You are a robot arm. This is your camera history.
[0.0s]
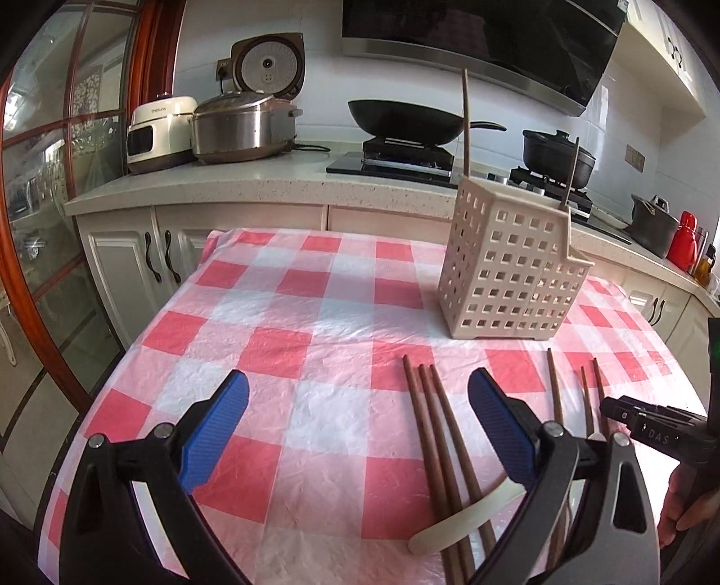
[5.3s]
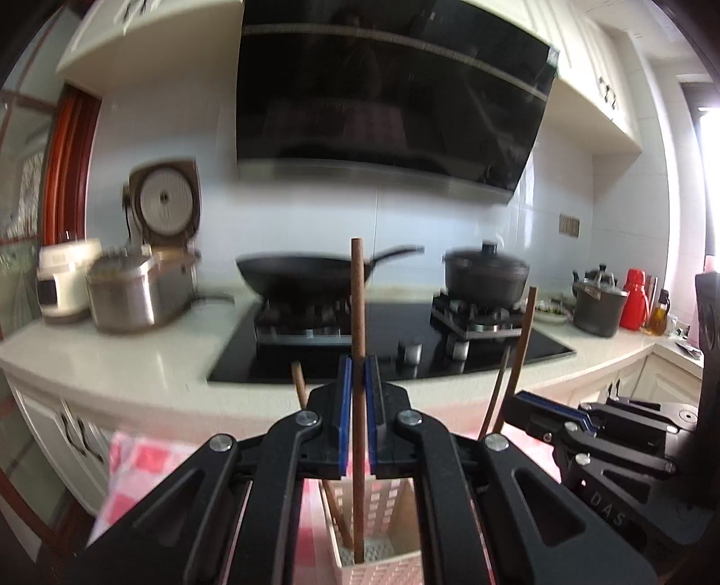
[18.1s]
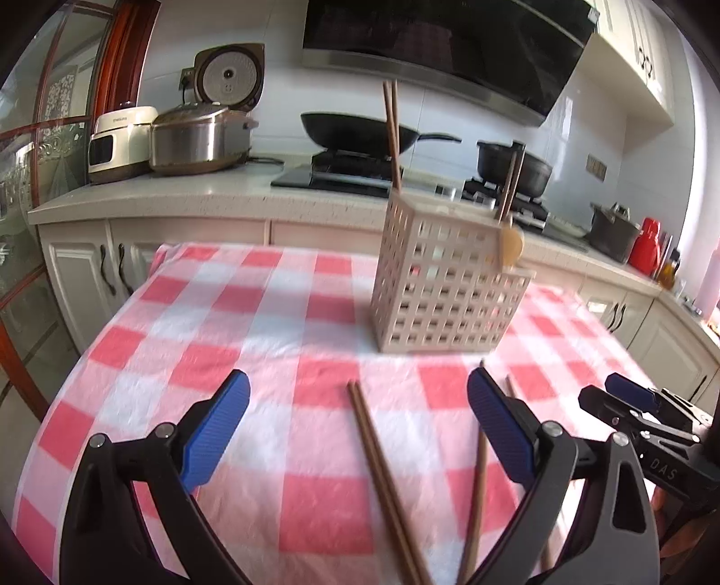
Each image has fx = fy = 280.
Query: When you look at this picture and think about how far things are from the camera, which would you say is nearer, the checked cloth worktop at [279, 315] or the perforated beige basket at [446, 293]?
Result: perforated beige basket
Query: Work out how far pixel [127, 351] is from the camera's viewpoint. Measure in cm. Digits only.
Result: 20.4
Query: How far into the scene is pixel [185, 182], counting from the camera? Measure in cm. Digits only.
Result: 47.6
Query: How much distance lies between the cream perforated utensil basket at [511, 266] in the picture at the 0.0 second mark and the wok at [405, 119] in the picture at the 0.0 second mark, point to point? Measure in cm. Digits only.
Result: 47.2
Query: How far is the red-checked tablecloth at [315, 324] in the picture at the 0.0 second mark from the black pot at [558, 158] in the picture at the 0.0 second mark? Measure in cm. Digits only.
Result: 73.9
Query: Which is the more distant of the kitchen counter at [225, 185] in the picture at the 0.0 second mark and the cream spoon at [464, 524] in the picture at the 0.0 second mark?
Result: kitchen counter
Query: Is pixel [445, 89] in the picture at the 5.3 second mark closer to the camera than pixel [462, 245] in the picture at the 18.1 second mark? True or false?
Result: False
